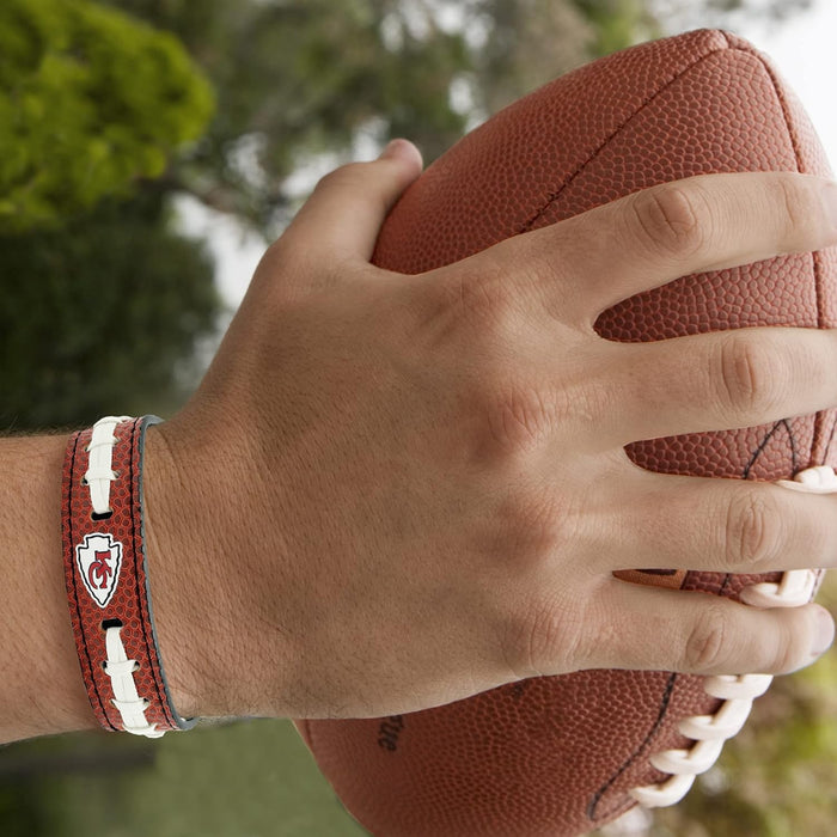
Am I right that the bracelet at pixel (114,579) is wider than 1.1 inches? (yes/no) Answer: no
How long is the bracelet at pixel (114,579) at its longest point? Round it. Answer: around 3 inches
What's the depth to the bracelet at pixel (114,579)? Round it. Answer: around 11 inches
